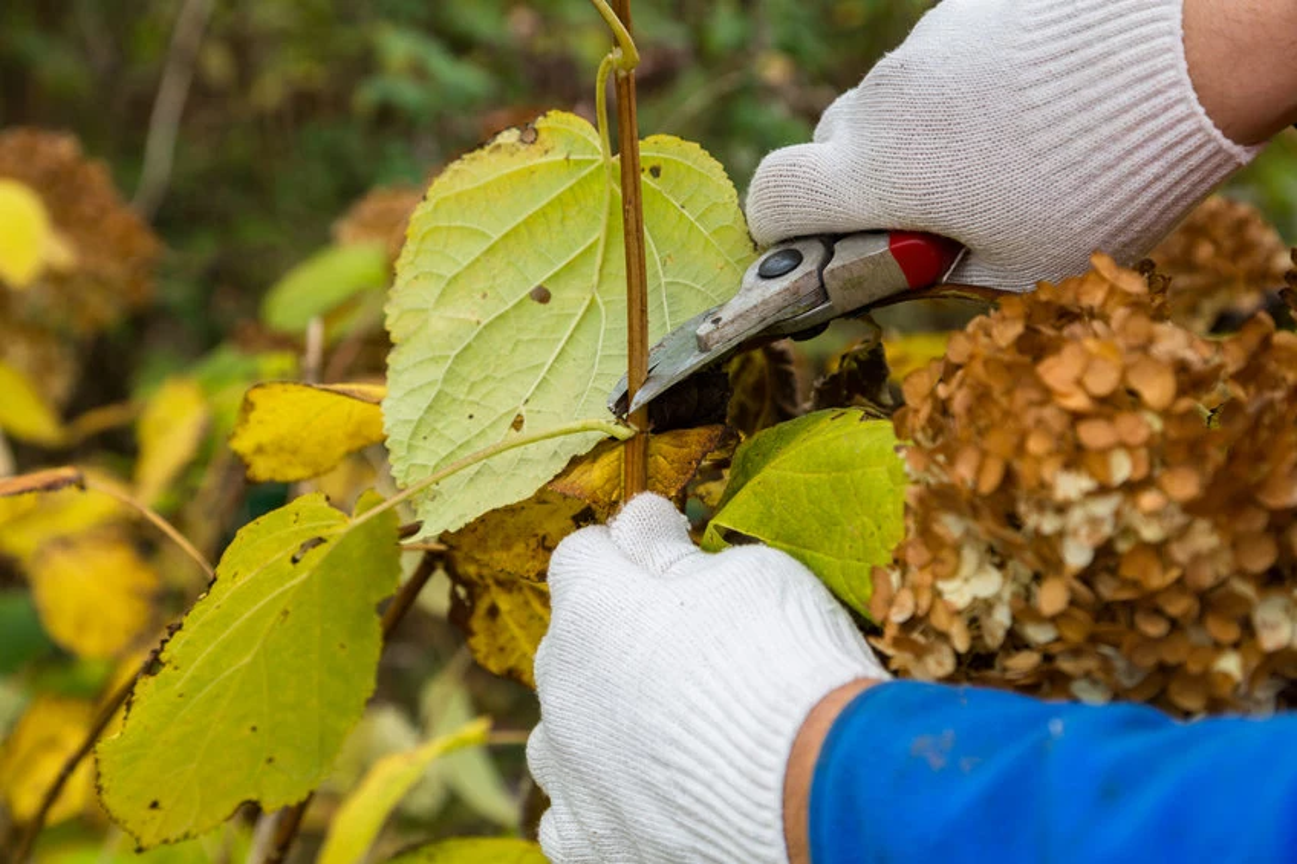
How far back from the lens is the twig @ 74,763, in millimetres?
Roughly 624 millimetres.
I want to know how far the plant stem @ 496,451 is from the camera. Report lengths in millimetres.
I'd estimate 493 millimetres.
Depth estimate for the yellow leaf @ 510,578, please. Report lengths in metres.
0.566 metres or so.
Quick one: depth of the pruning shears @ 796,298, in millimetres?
The pruning shears @ 796,298 sits about 501 millimetres away.
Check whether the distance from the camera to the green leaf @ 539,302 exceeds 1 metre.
No.
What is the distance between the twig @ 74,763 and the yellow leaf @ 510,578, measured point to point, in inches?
Just about 7.4 inches.
